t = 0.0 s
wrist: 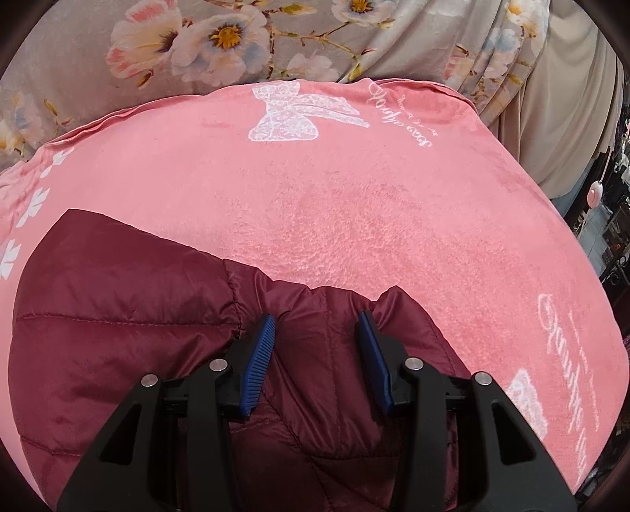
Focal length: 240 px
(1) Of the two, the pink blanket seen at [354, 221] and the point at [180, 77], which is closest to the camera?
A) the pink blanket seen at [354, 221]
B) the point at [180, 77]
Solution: A
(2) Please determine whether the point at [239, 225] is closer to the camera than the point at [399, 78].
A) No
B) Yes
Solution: B
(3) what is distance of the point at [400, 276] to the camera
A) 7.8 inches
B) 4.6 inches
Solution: A
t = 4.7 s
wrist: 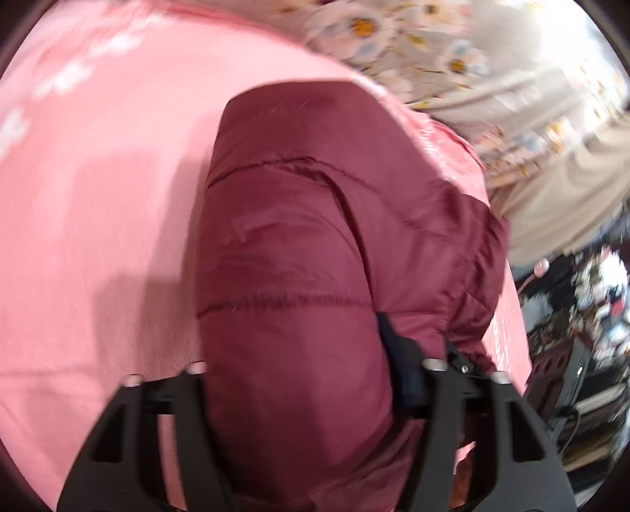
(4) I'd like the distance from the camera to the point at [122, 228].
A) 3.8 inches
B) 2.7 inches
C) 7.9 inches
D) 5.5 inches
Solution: D
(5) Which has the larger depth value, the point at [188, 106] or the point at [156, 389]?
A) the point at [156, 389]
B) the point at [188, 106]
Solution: B
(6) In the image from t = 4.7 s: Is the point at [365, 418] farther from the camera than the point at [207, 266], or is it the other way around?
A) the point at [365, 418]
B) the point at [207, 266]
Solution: B
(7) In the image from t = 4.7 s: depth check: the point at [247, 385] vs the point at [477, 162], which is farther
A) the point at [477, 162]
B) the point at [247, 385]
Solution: A
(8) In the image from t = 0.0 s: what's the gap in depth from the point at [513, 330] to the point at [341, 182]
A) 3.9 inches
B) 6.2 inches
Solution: A
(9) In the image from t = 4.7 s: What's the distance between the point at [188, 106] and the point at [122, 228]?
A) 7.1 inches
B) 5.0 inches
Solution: A
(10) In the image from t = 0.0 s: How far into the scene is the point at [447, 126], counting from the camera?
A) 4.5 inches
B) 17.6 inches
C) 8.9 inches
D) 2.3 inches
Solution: B
